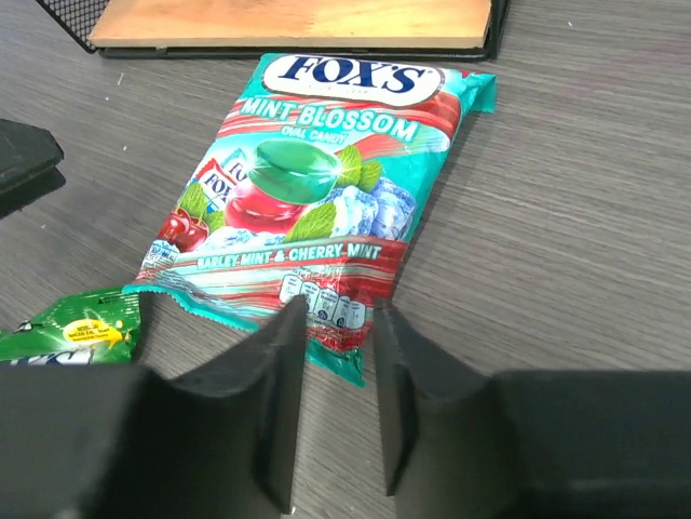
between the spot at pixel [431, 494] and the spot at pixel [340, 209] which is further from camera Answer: the spot at pixel [340, 209]
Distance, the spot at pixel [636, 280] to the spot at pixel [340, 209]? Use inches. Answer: 4.7 in
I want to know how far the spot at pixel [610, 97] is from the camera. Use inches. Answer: 7.5 in
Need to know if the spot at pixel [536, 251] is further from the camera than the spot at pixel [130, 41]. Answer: no
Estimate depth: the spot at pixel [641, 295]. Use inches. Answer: 6.3 in
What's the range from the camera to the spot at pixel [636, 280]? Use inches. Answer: 6.4 in
